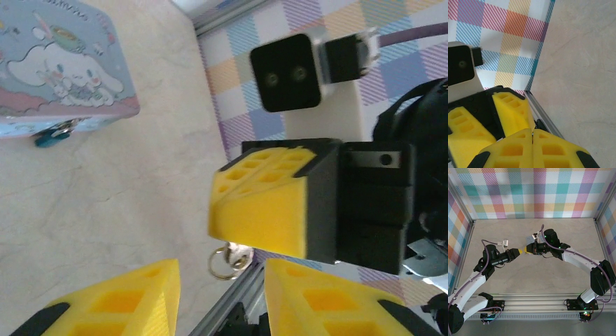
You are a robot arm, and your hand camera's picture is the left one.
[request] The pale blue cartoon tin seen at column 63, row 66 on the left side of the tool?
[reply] yes
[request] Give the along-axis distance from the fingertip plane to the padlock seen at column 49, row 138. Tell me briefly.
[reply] Approximately 19.9 cm.
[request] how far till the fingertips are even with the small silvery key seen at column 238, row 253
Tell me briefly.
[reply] 2.1 cm or so.
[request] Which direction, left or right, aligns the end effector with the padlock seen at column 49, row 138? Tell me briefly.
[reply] From what I can see, left.
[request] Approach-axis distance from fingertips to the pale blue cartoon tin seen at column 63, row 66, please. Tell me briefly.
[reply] Still 20.5 cm.
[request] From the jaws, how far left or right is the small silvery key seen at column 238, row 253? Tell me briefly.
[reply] About 0.7 cm right.
